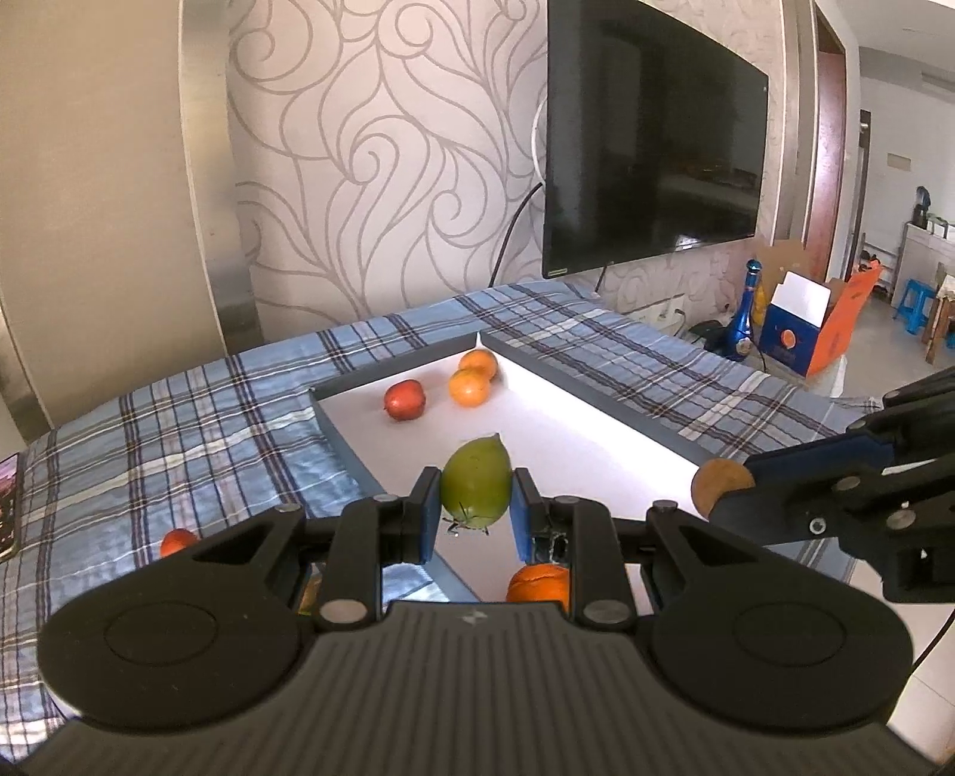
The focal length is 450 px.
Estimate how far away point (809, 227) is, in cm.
164.0
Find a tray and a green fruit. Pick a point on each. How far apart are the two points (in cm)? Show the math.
Tray: at (603, 397), depth ≈ 32.2 cm
Green fruit: at (476, 490), depth ≈ 14.6 cm
Offset across the image ≈ 9.7 cm
Depth offset = 32.2 − 14.6 = 17.6 cm
Straight-line distance = √(offset across the image² + depth offset²) = √(9.7² + 17.6²) = 20.1 cm
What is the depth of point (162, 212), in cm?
39.2
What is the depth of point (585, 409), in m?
0.340
